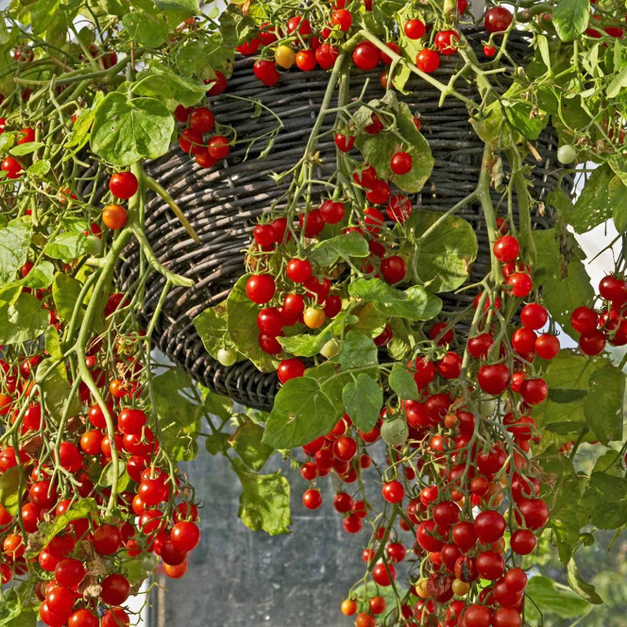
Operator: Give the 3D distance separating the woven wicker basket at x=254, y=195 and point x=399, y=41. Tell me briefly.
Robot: Close to 162 millimeters.
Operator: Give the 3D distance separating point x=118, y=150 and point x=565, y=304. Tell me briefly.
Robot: Close to 376 millimeters.
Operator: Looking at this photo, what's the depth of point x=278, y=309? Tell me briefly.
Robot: Point x=278, y=309 sits about 1049 millimeters away.
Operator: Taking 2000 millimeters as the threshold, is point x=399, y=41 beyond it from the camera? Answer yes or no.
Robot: No.
